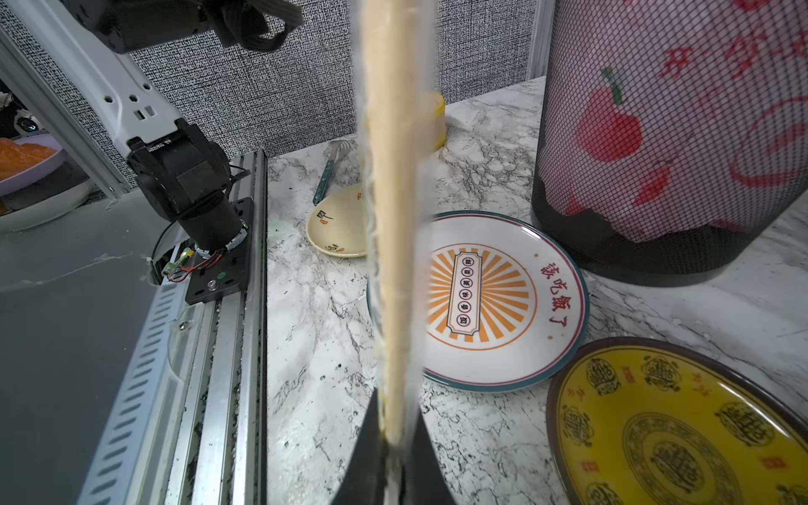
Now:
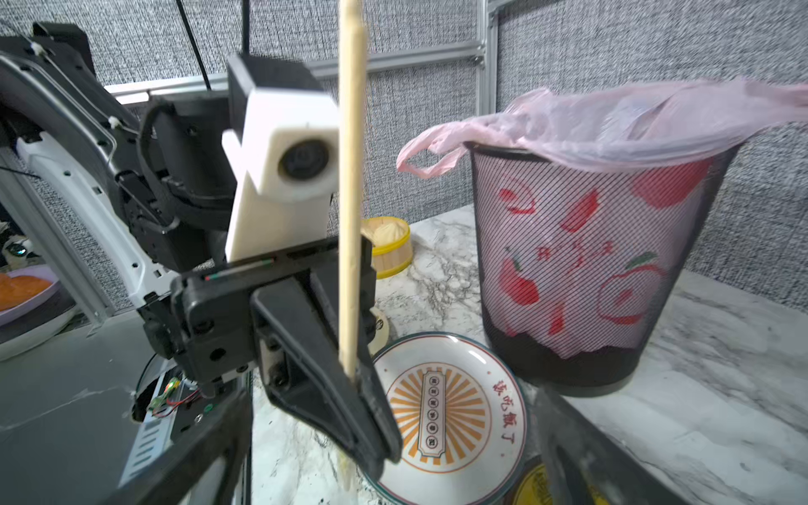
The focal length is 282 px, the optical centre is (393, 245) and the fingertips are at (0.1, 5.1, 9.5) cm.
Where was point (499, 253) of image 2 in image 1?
[588, 82]
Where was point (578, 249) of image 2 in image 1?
[744, 47]
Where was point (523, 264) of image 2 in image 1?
[629, 91]
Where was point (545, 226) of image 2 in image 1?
[695, 6]
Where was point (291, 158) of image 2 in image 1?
out of view
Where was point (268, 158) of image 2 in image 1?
out of view
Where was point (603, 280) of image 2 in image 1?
[766, 106]
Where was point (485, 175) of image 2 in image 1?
out of view
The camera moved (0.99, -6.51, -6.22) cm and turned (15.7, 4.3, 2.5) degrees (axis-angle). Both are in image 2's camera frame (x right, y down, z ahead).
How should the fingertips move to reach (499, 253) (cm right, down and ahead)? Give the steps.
Match in image 1: (588, 82)
Lens distortion: small, but non-square pixels can throw off triangulation
Depth ≈ 31.1 cm
Right of the camera = (x − centre x) × depth ÷ focal length = (499 − 393) × 31.1 ÷ 282 = 11.7 cm
Down from the camera = (y − centre y) × depth ÷ focal length = (253 − 245) × 31.1 ÷ 282 = 0.9 cm
From the fingertips = (right, down, depth) − fingertips = (11.7, 0.9, 31.1) − (0.1, 5.1, 9.5) = (11.6, -4.2, 21.6) cm
Between the fingers? no
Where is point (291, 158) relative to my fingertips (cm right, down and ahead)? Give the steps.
Match in image 1: out of view, so can't triangulate
Depth ≈ 9.7 cm
Right of the camera ≈ -3.5 cm
Down from the camera ≈ -2.8 cm
From the fingertips = (right, down, depth) − fingertips = (-3.5, -2.8, 9.7) − (0.1, 5.1, 9.5) = (-3.6, -7.9, 0.2) cm
Between the fingers? no
